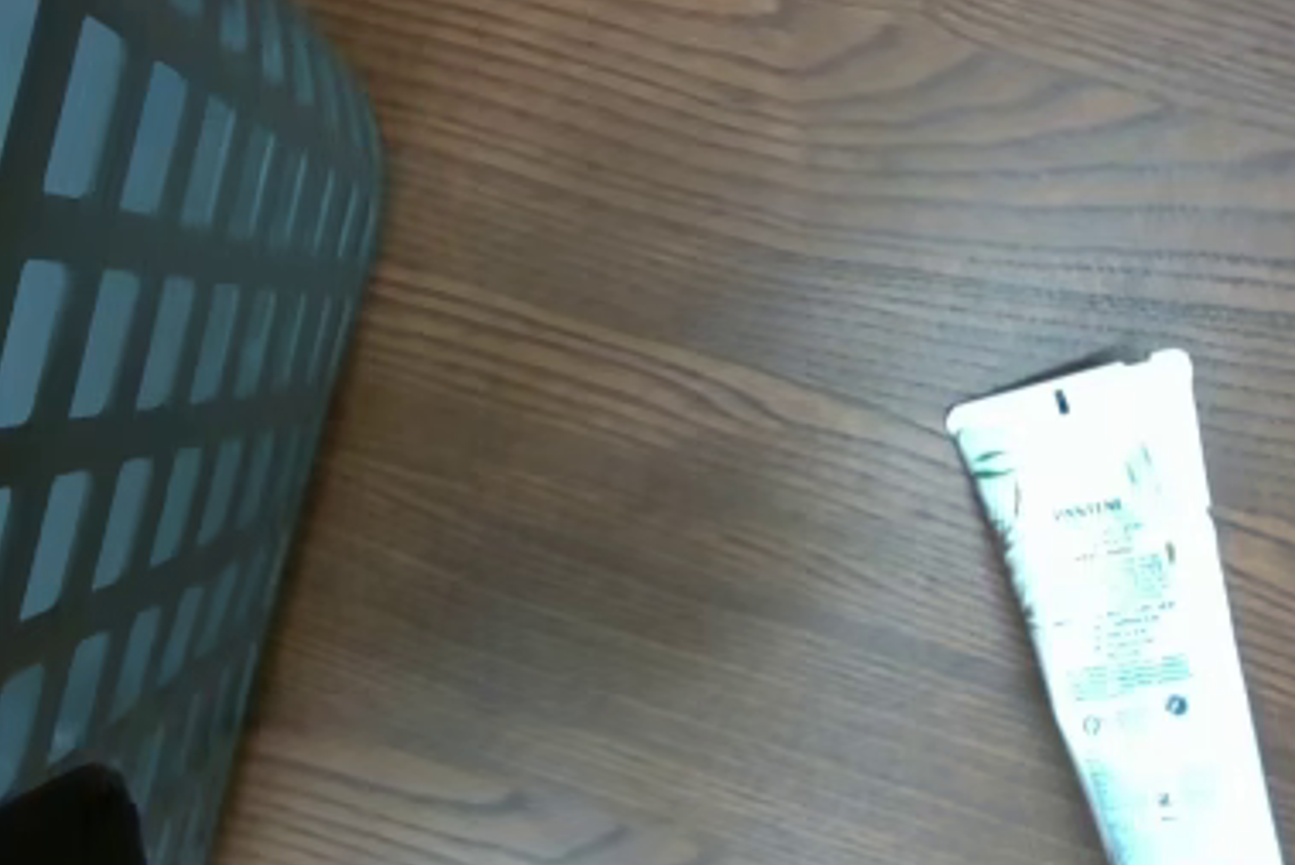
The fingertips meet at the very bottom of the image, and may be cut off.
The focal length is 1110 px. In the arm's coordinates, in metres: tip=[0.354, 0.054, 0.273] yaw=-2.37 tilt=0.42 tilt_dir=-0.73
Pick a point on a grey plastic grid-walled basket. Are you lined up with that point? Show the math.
Grey plastic grid-walled basket: pixel (49, 435)
Where the gripper would land: (723, 504)
Error right in the picture: about -0.108 m
Error up in the picture: about 0.030 m
Picture right, in the arm's axes = (cos(yaw), sin(yaw)) = (cos(-2.37), sin(-2.37)) = (-0.717, -0.697)
Picture up, in the arm's axes = (-sin(yaw), cos(yaw)) = (0.697, -0.717)
Move = error right * picture right + error up * picture up = -0.108 * (-0.717, -0.697) + 0.030 * (0.697, -0.717) = (0.098, 0.054) m
Goal = tip + move = (0.354, 0.054) + (0.098, 0.054) = (0.452, 0.108) m
Length of the move = sqrt(0.098^2 + 0.054^2) = 0.112 m
Lined up (within 0.02 m)? 0.112 >= 0.02, so no
